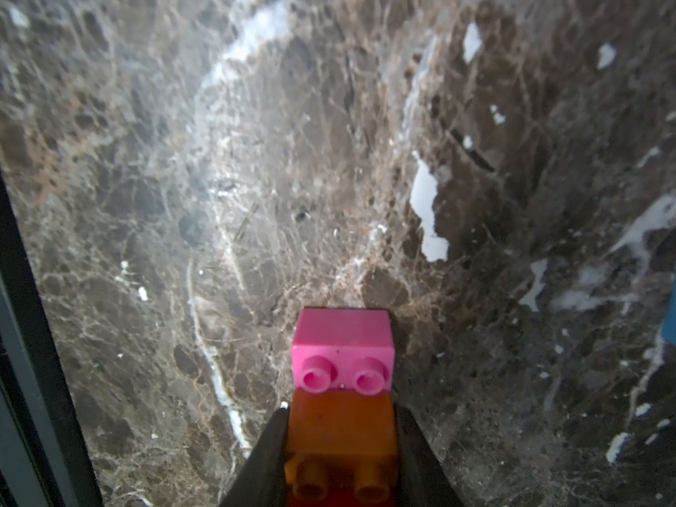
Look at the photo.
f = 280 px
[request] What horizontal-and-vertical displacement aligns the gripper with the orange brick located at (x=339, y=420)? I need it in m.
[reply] Right: 0.000 m / up: 0.013 m
